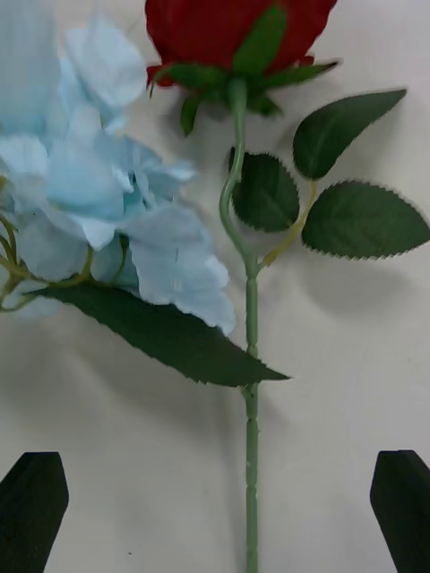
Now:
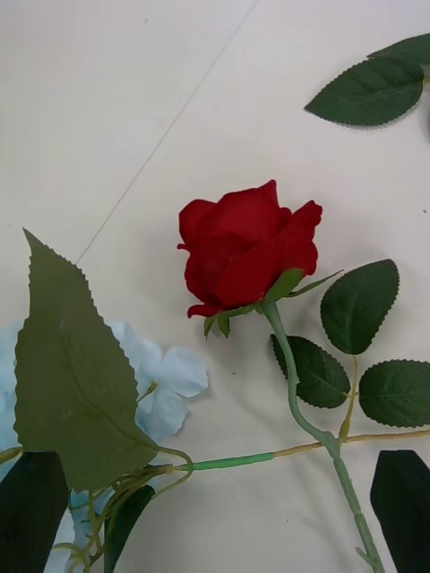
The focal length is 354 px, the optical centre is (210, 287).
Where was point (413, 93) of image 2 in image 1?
out of view
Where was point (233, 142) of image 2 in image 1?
out of view
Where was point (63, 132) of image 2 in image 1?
out of view
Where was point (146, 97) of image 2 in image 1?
out of view
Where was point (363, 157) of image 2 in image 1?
out of view
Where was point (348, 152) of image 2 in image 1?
out of view
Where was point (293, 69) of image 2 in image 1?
out of view
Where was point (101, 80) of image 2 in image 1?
out of view
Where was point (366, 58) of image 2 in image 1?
out of view
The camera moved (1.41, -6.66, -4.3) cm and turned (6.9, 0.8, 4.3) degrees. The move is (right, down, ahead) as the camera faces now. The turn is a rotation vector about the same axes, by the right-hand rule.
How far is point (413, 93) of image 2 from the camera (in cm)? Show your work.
In image 1: out of view, so can't triangulate
Depth ~ 23.5 cm
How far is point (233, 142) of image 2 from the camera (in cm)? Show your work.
In image 1: out of view, so can't triangulate
Depth ~ 25.7 cm
